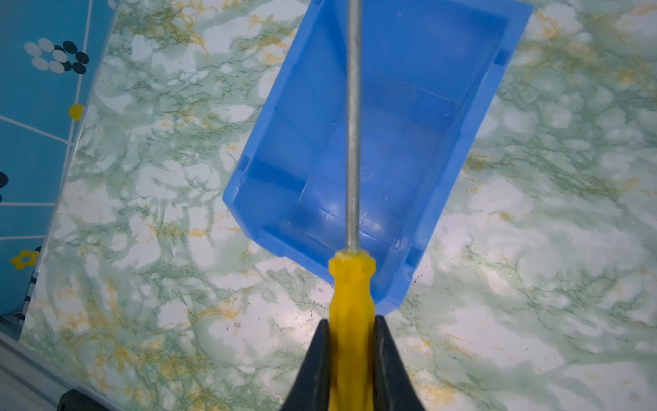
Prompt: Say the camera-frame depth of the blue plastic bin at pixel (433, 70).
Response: Seen from the camera, the blue plastic bin at pixel (433, 70) lies at a depth of 23.1 cm.

